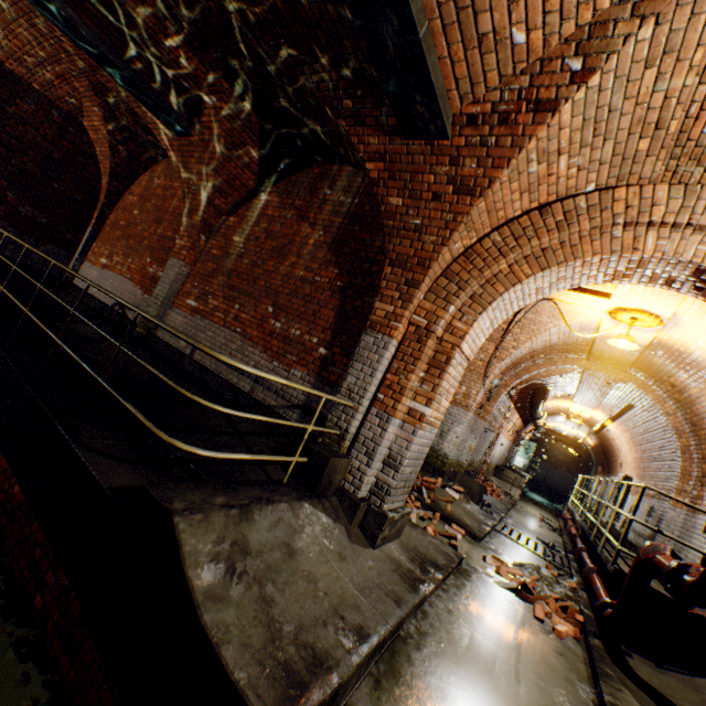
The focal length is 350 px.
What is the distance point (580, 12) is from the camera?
99.8 inches

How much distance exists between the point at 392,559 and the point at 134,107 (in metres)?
9.11

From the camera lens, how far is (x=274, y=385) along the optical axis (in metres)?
5.29

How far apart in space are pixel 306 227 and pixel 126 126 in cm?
592

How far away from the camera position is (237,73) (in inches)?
193

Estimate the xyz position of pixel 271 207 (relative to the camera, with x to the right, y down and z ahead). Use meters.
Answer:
(-1.49, -2.67, 6.50)

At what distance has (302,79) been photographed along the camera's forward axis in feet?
14.3

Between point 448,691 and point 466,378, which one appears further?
point 466,378

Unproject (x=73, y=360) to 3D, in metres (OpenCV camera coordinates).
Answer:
(-4.24, 0.11, 5.35)

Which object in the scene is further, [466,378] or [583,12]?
[466,378]

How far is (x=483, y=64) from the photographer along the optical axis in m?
3.04

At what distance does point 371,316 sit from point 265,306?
214 centimetres

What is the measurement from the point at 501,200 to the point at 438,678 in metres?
4.45

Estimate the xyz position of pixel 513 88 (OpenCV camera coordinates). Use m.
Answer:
(1.42, -2.34, 3.13)

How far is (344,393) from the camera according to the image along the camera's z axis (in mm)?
4469

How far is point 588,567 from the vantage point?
637 centimetres

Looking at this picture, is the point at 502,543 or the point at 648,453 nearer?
the point at 502,543

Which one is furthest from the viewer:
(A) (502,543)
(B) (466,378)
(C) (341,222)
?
(B) (466,378)

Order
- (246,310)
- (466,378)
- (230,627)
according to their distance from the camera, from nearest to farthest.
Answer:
1. (230,627)
2. (246,310)
3. (466,378)

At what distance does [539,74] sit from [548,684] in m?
5.46

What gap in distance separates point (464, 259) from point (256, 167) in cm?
451

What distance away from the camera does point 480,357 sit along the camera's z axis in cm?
882

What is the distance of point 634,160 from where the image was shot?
11.3ft
